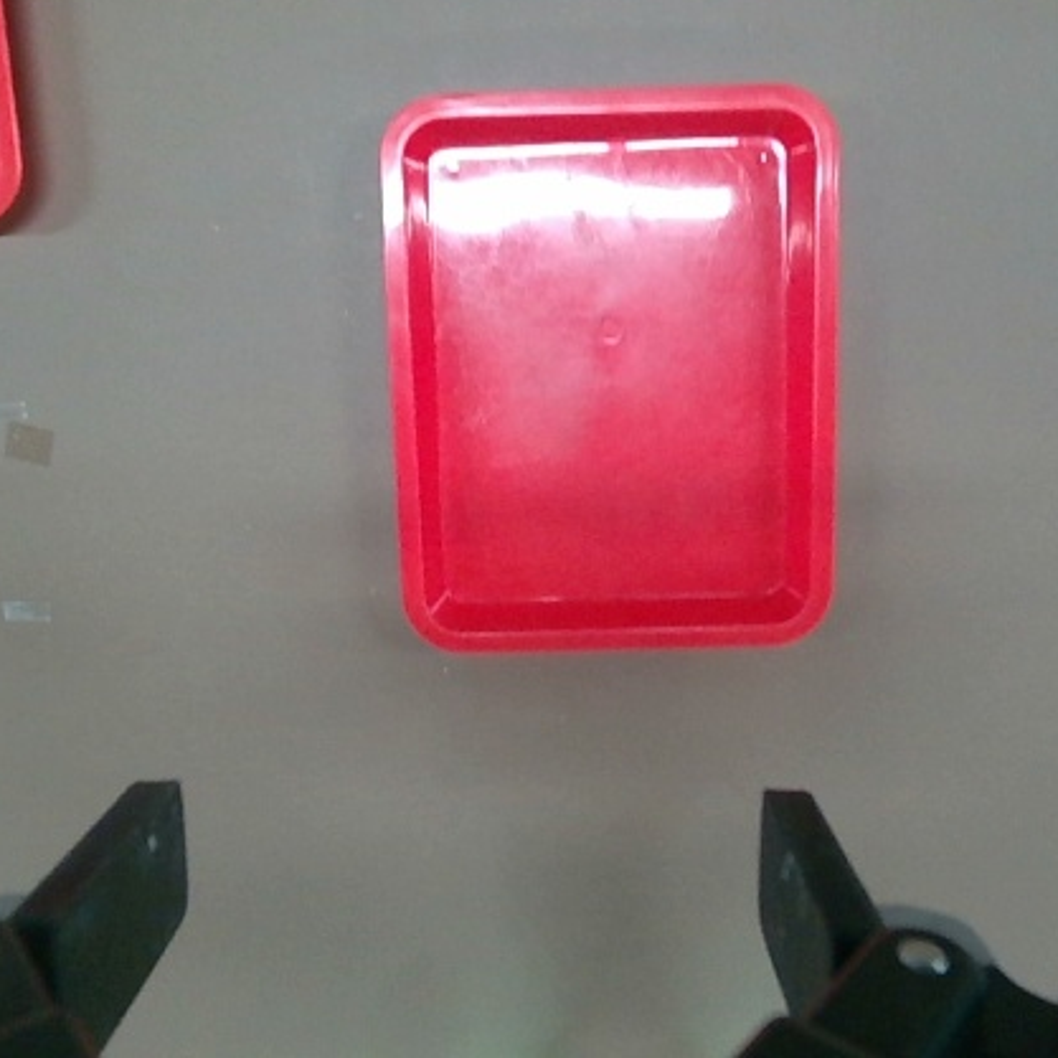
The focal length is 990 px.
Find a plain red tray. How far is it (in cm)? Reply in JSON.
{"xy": [617, 260], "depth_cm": 60.1}
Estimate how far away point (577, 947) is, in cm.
67.2
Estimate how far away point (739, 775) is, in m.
0.65
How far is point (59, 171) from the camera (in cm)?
59.9
